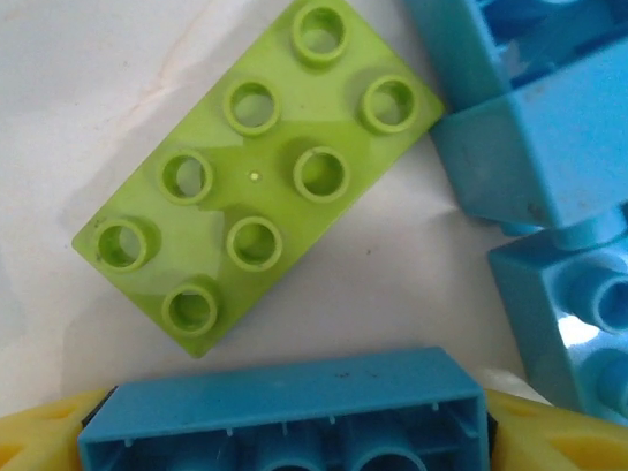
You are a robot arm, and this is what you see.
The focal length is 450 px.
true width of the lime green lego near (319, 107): 3.1cm.
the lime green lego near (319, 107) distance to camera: 7.7cm.
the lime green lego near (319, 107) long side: 6.2cm.
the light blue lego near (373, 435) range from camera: 7.1cm.
